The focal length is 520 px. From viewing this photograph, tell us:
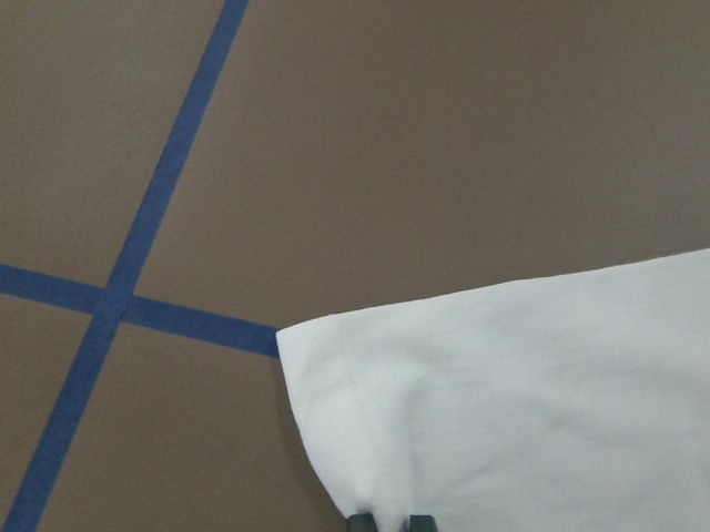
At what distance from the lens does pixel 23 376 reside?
16.7 cm

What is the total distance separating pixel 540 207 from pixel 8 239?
0.194 meters

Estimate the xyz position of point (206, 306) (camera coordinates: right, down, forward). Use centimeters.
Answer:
(-5.1, 1.3, 17.7)

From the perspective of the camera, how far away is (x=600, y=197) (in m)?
0.195

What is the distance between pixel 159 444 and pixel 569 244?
0.511 ft

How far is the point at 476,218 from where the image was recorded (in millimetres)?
191

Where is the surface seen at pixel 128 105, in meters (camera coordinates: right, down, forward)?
(-0.090, -0.065, 0.204)

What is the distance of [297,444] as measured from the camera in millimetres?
162

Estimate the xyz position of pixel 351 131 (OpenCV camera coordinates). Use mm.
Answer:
(-2, -54, 203)

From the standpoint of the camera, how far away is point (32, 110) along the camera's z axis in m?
0.203

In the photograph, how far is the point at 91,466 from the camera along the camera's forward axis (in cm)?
15.8

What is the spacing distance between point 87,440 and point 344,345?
86mm

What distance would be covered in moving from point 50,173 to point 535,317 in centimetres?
18.5

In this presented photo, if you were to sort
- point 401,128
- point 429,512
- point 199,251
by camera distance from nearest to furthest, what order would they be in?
1. point 429,512
2. point 199,251
3. point 401,128

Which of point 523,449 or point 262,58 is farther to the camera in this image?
point 262,58

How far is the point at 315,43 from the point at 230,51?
0.036 meters

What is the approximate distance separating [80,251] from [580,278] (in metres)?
0.178

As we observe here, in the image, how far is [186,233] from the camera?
0.611 ft

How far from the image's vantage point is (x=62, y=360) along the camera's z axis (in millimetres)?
169

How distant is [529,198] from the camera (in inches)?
7.66

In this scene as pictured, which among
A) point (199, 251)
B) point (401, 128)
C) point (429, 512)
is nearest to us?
point (429, 512)

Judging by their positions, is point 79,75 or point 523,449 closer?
point 523,449
